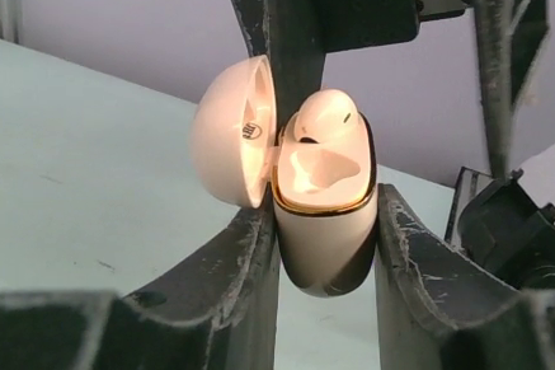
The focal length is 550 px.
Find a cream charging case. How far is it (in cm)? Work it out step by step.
Pixel: (249, 154)
Opposite edges: (216, 79), (374, 248)
Span in the image = √((374 − 216)² + (248 − 79)²) = 231 px
Real span ≈ 4.9 cm
Distance = focal length × real span / span in the image = 550 × 4.9 / 231 = 11.7 cm
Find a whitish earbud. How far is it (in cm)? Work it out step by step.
Pixel: (328, 116)
Opposite edges: (294, 126), (354, 106)
Span in the image = √((354 − 294)² + (126 − 106)²) = 63 px
Real span ≈ 1.5 cm
Distance = focal length × real span / span in the image = 550 × 1.5 / 63 = 13.1 cm
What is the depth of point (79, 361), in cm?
3.6
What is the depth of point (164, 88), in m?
0.812
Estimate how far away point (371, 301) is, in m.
0.486
